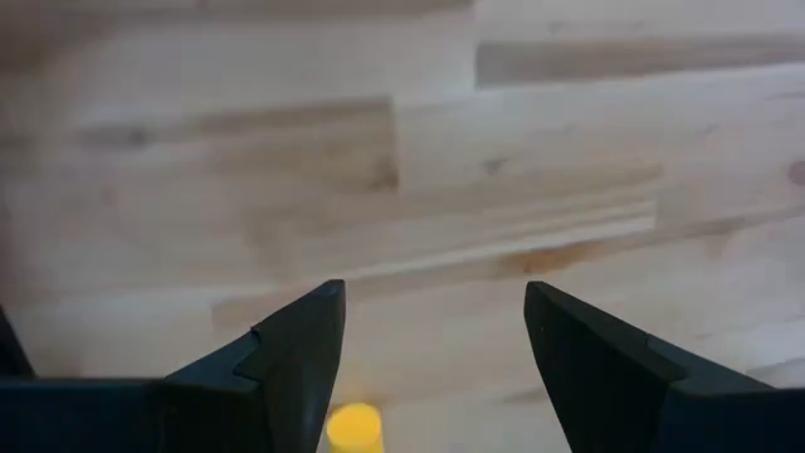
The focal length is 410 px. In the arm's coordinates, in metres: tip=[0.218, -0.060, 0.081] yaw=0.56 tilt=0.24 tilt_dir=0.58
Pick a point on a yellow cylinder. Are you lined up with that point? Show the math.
Yellow cylinder: pixel (354, 423)
Going straight down, the gripper lands at: (380, 205)
Gap right in the picture: about -0.020 m
Gap up in the picture: about -0.122 m
Picture right, in the arm's axes = (cos(yaw), sin(yaw)) = (cos(0.56), sin(0.56)) = (0.847, 0.531)
Picture up, in the arm's axes = (-sin(yaw), cos(yaw)) = (-0.531, 0.847)
Move = gap right * picture right + gap up * picture up = -0.020 * (0.847, 0.531) + (-0.122) * (-0.531, 0.847) = (0.048, -0.114) m
Goal = tip + move = (0.218, -0.060) + (0.048, -0.114) = (0.266, -0.174) m
Distance to move = sqrt(0.048^2 + (-0.114)^2) = 0.124 m
Lined up (within 0.02 m)? 0.124 >= 0.02, so no
